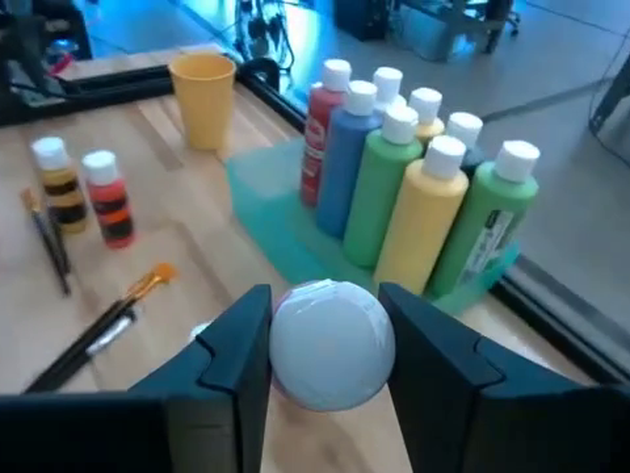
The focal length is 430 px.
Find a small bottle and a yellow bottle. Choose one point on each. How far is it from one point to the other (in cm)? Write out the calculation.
Small bottle: at (106, 184), depth ≈ 38.4 cm
Yellow bottle: at (433, 188), depth ≈ 32.2 cm
Gap across the image ≈ 27.6 cm
Depth gap = 38.4 − 32.2 = 6.2 cm
Total distance = √(gap across the image² + depth gap²) = √(27.6² + 6.2²) = 28.3 cm
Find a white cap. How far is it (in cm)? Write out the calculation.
Location: (519, 155)
Opposite edges: (507, 179), (524, 142)
Apparent size = √((524 − 507)² + (179 − 142)²) = 41 px
Real size ≈ 3.1 cm
Depth = focal length × real size ÷ apparent size = 430 × 3.1 ÷ 41 = 32.5 cm
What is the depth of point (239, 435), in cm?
6.3
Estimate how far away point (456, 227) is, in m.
0.370
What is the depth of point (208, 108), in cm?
53.0
